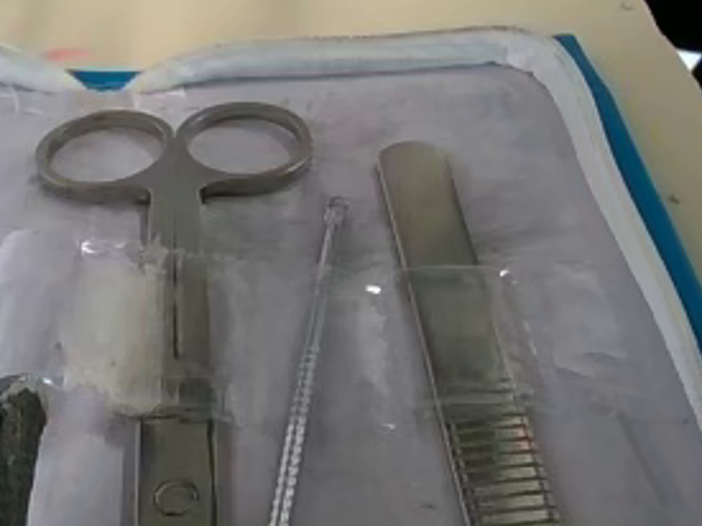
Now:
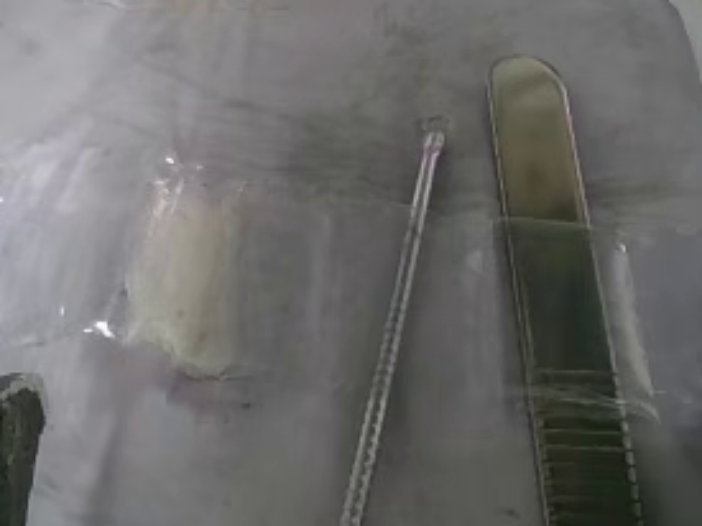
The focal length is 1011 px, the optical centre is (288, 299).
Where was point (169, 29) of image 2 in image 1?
[88, 131]
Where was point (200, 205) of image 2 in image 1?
[125, 273]
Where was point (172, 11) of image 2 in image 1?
[90, 115]
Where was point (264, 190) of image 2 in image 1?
[183, 259]
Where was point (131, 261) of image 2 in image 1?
[63, 328]
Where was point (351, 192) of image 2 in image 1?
[263, 255]
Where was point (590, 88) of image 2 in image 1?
[473, 153]
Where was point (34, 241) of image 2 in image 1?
out of view
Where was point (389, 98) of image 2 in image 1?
[293, 176]
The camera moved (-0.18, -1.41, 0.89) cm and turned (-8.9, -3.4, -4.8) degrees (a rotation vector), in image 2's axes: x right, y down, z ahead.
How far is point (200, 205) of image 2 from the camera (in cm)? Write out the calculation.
In image 1: (125, 273)
Lens distortion: small
Without the rotation = (125, 273) rotated by (8.9, 3.4, 4.8) degrees = (193, 104)
Parallax in y = 104 - 205 = -101 px
Pixels from centre = 104 - 299 = -195 px
Depth = (focal length * move down - pixels from centre * move ahead) / parallax = (1011 * (-1.41) - (-195) * 0.89) / (-101) = (-1425.51 - (-173.55)) / (-101) = -1251.96 / (-101) = 12.4 cm
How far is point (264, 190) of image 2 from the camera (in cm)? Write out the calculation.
In image 1: (183, 259)
Lens distortion: small
Without the rotation = (183, 259) rotated by (8.9, 3.4, 4.8) degrees = (252, 94)
Parallax in y = 94 - 190 = -96 px
Pixels from centre = 94 - 299 = -205 px
Depth = (focal length * move down - pixels from centre * move ahead) / parallax = (1011 * (-1.41) - (-205) * 0.89) / (-96) = (-1425.51 - (-182.45)) / (-96) = -1243.06 / (-96) = 12.9 cm
